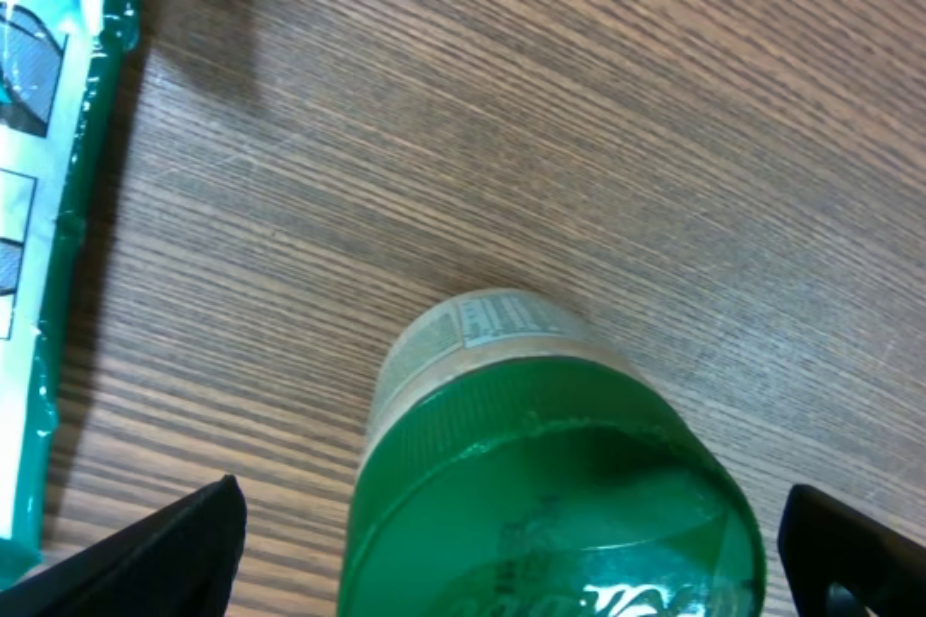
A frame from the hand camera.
### in gripper frame, up/down to the green package at 50,45? A rough figure will do. Don't use digits.
Up: seventy-three millimetres

### The green package at 50,45, left or right of the fingertips, and how much? A rough figure will do. Don't use digits.
Left: ninety-seven millimetres

### To point the jaws dead-on at the green-lidded jar, how much should they move horizontally and vertically in the gripper's own frame? A rough figure will do. Don't use digits.
Right: five millimetres, up: fifteen millimetres

